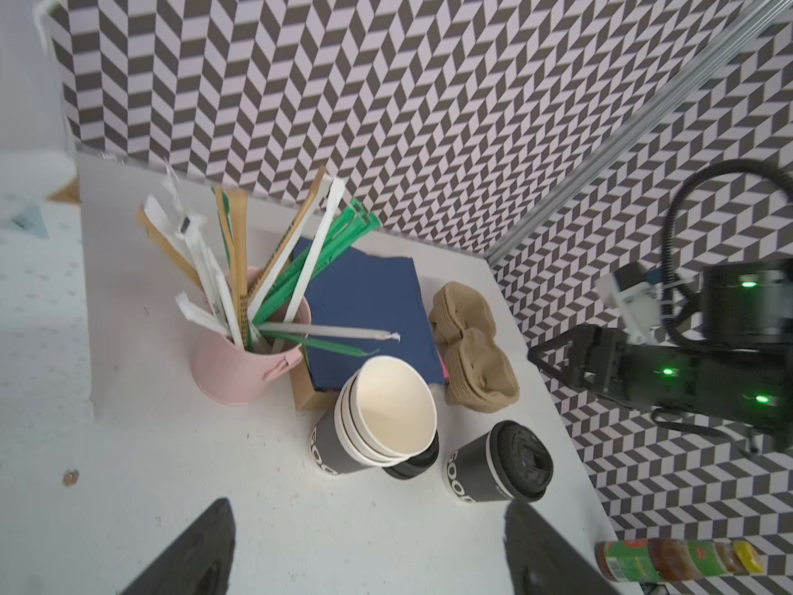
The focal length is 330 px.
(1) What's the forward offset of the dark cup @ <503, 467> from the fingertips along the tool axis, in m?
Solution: Something like 0.211 meters.
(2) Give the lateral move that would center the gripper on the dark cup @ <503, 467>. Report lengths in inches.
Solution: 6.7 inches to the right or so.
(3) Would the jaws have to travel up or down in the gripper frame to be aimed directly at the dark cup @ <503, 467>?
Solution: Move the gripper down.
